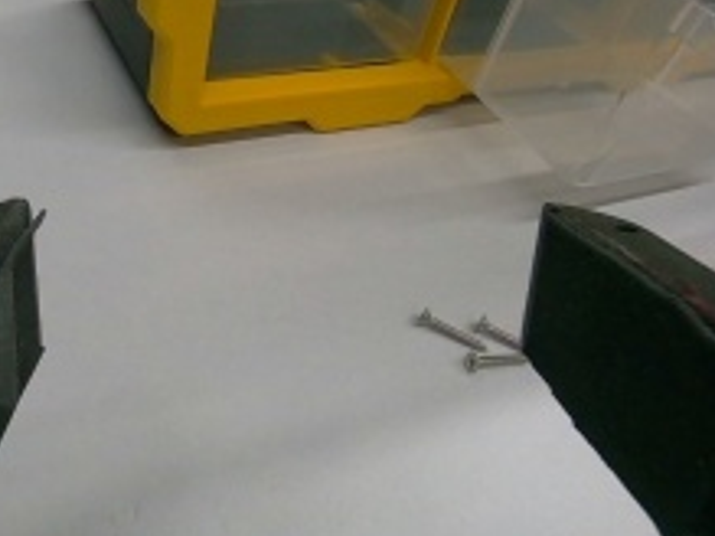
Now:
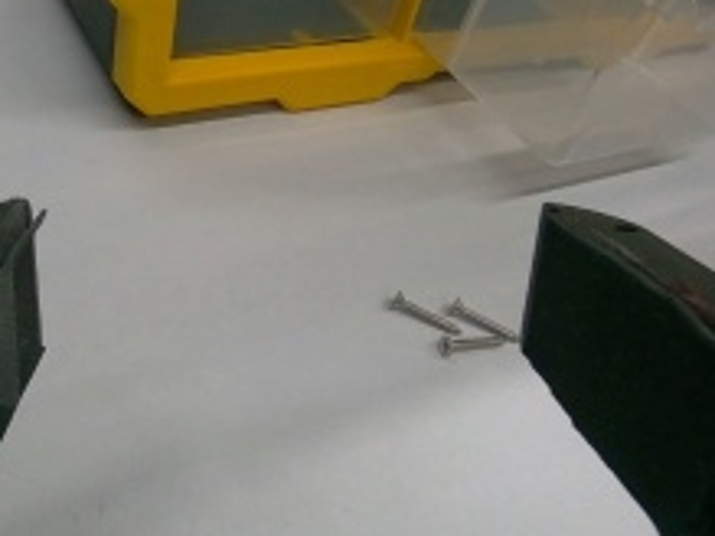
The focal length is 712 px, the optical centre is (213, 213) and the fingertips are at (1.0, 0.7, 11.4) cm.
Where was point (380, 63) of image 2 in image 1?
[407, 86]
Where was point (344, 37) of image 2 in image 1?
[372, 60]
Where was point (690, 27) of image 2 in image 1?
[714, 53]
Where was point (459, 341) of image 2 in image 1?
[485, 357]
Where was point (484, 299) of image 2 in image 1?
[508, 316]
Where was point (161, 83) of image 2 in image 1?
[195, 103]
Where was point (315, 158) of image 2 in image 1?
[342, 177]
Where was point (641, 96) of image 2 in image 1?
[666, 119]
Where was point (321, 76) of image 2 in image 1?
[349, 98]
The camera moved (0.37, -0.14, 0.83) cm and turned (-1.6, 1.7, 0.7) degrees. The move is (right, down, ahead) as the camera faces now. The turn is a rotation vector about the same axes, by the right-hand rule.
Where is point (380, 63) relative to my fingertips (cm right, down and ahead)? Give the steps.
Match in image 1: (407, 86)
Lens distortion: small
With the camera's turn undone = (407, 86) rotated by (1.6, -1.7, -0.7) degrees = (384, 64)
Disparity in x = 384 - 380 = 4 px, too small to triangulate
Depth by eye ~ 31.6 cm
Right of the camera = (x - centre x) * depth / focal length = (380 - 213) * 31.6 / 712 = 7.4 cm
Down from the camera = (y - centre y) * depth / focal length = (63 - 213) * 31.6 / 712 = -6.7 cm
Offset = (right, down, depth) - fingertips = (7.4, -6.7, 31.6) - (1.0, 0.7, 11.4) = (6.4, -7.4, 20.2) cm
Between the fingers? no
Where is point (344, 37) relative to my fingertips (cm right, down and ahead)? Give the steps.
Match in image 1: (372, 60)
Lens distortion: small
With the camera's turn undone = (372, 60) rotated by (1.6, -1.7, -0.7) degrees = (349, 38)
Disparity in x = 349 - 344 = 5 px, too small to triangulate
Depth by eye ~ 31.7 cm
Right of the camera = (x - centre x) * depth / focal length = (344 - 213) * 31.7 / 712 = 5.8 cm
Down from the camera = (y - centre y) * depth / focal length = (37 - 213) * 31.7 / 712 = -7.8 cm
Offset = (right, down, depth) - fingertips = (5.8, -7.8, 31.7) - (1.0, 0.7, 11.4) = (4.8, -8.5, 20.3) cm
Between the fingers? no
